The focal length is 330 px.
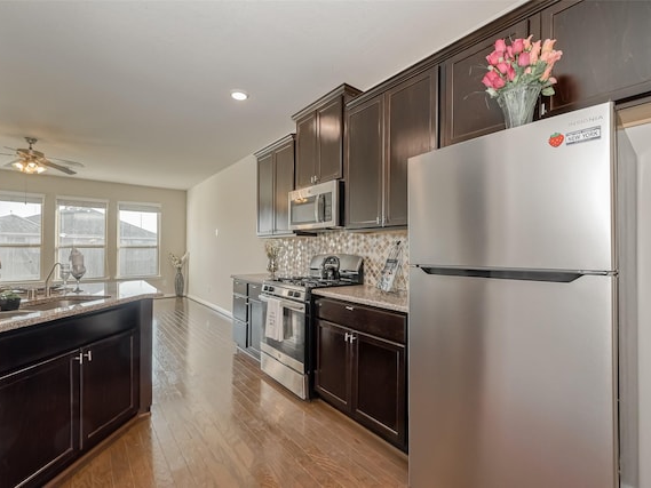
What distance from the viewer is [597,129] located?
1.18 m

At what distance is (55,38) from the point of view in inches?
84.1

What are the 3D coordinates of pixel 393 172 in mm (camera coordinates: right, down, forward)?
(492, -530, 2450)

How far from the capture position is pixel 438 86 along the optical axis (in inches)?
84.2

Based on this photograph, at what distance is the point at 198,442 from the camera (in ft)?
6.99

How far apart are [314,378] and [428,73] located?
96.2 inches

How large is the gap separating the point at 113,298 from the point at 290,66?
211cm

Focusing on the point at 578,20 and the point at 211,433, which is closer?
the point at 578,20

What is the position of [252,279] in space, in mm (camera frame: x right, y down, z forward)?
(-851, 409, 3774)

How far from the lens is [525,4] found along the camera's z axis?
69.2 inches

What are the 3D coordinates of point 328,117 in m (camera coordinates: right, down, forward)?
(0.03, -1.18, 3.07)

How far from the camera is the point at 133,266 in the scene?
762 cm

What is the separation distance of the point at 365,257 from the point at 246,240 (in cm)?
275

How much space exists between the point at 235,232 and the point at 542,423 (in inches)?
203

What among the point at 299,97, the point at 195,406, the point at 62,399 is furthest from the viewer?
the point at 299,97

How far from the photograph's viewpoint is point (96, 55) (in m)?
2.35

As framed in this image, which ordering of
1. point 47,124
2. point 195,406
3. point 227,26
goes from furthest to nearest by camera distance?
point 47,124
point 195,406
point 227,26

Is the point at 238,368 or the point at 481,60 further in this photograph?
the point at 238,368

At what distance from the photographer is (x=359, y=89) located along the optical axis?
295 cm

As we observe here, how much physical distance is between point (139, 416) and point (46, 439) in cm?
81

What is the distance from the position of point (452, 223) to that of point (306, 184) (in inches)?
80.9

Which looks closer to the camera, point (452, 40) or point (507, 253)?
point (507, 253)

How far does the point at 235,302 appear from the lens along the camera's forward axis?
409 centimetres
